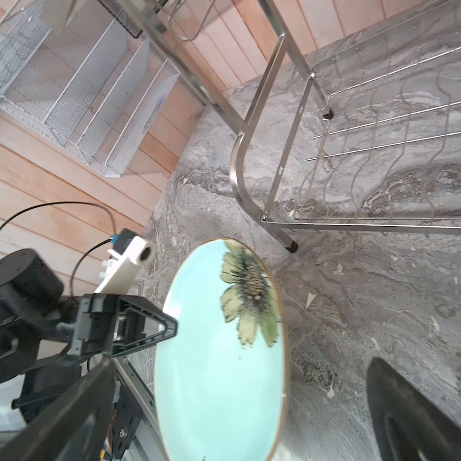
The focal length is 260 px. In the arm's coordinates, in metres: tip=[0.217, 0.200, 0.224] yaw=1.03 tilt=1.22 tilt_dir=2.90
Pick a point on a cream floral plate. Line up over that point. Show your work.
Cream floral plate: pixel (220, 367)
Where the gripper would land: (397, 412)
Error right in the picture ≈ -0.126 m
Error up in the picture ≈ 0.034 m
Picture right, in the arm's axes = (cos(yaw), sin(yaw)) = (cos(1.03), sin(1.03)) = (0.515, 0.857)
Picture up, in the arm's axes = (-sin(yaw), cos(yaw)) = (-0.857, 0.515)
Move = error right · picture right + error up · picture up = -0.126 · (0.515, 0.857) + 0.034 · (-0.857, 0.515) = (-0.094, -0.090) m
Goal = tip + move = (0.217, 0.200) + (-0.094, -0.090) = (0.123, 0.110) m
Distance to move = √((-0.094)² + (-0.090)²) = 0.130 m
Lined up to begin with (within 0.02 m)? 0.130 ≥ 0.02, so no
